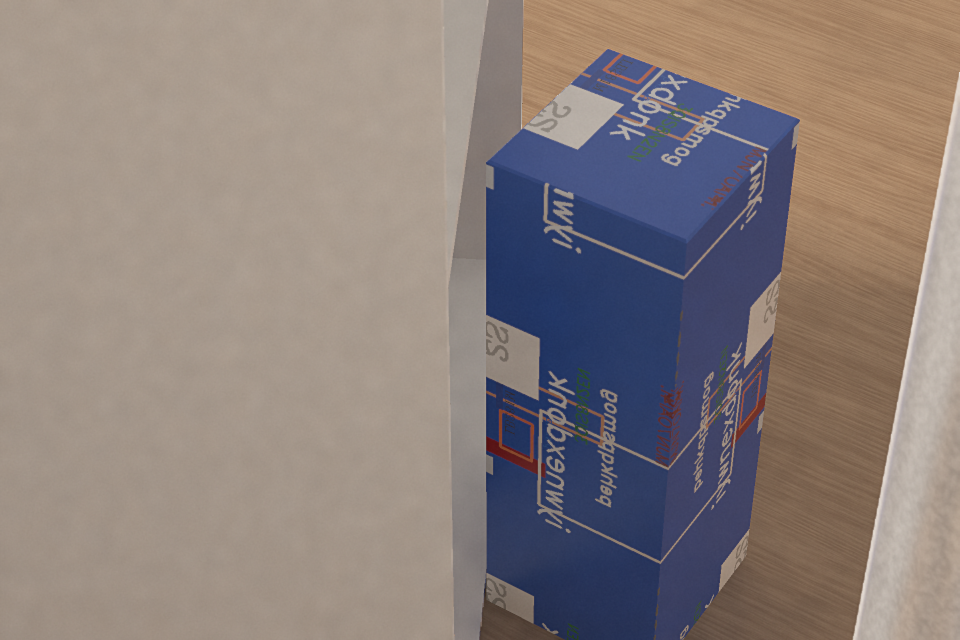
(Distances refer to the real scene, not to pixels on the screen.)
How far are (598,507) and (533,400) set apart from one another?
0.149ft

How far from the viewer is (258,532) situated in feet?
1.948

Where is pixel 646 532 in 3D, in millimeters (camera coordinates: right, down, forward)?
(56, 72, 711)

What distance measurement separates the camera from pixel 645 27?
3.517 feet

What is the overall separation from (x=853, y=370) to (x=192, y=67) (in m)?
0.462

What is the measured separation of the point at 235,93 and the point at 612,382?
223 millimetres

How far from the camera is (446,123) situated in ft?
1.913

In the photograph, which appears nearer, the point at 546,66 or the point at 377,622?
the point at 377,622

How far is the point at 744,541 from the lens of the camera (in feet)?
2.611

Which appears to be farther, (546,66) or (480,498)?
(546,66)

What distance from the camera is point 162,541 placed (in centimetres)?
60.0

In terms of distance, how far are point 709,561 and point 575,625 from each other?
0.054 meters

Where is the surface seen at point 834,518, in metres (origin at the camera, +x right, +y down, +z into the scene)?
(0.139, 0.078, 0.821)

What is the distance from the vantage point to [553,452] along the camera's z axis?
71.5 centimetres

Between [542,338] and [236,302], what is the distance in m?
0.170

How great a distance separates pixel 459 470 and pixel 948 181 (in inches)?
20.25

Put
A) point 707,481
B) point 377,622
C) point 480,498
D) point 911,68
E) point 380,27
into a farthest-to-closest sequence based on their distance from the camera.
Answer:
point 911,68 → point 480,498 → point 707,481 → point 377,622 → point 380,27

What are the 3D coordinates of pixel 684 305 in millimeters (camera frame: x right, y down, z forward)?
(62, -4, 639)

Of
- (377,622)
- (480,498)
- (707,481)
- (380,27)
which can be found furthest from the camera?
(480,498)

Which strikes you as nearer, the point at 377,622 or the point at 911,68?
the point at 377,622

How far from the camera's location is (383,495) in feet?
1.900

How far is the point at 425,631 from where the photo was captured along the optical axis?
0.617 meters

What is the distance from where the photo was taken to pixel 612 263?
644 mm
